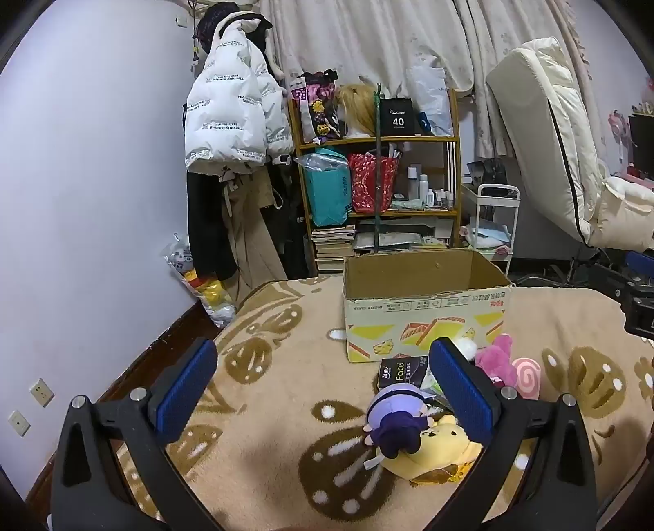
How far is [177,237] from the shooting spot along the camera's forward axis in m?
1.06

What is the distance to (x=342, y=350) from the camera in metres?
0.38

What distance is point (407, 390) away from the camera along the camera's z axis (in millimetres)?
238

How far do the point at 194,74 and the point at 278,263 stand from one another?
1216mm

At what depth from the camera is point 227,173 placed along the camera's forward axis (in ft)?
2.87

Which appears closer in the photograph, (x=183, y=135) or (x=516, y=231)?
(x=183, y=135)

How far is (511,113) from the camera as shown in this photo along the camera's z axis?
71.9cm

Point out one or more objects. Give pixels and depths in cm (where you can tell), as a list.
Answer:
- purple doll (393, 421): 20.4 cm
- beige patterned blanket (266, 409): 29.3 cm
- black tissue pack (403, 372): 29.0 cm
- pink swirl cushion (527, 378)
- pink plush (497, 362): 23.1 cm
- cluttered wooden shelf (380, 184): 98.1 cm

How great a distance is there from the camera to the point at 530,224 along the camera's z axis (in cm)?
110.2

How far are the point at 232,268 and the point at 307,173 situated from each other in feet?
1.72

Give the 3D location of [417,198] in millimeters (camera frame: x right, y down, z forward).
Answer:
(431, -310, 1076)

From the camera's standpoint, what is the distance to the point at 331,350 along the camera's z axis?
1.248 feet

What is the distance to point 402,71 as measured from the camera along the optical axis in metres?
0.83

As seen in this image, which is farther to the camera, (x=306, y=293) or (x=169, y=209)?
(x=169, y=209)

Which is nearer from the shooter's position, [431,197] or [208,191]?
[208,191]

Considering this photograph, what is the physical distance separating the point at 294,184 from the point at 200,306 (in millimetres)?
814

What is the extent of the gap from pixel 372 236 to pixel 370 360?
2.808ft

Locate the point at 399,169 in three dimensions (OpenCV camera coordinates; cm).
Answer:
(36.6, -46.3, 110.4)
